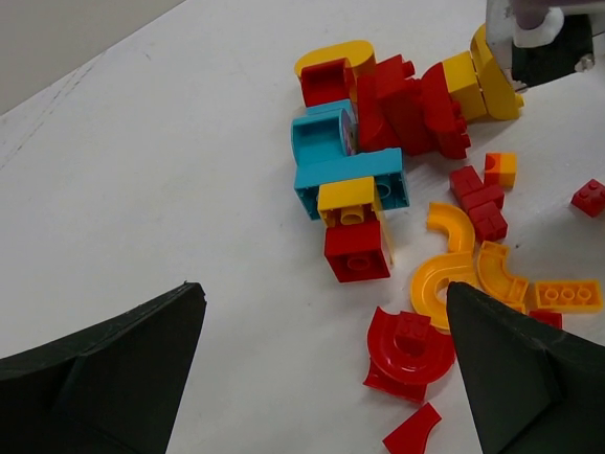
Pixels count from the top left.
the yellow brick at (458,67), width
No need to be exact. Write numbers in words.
nineteen millimetres

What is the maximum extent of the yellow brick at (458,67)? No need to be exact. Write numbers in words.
forty-four millimetres

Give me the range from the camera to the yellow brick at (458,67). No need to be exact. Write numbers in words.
two hundred seventy-one millimetres

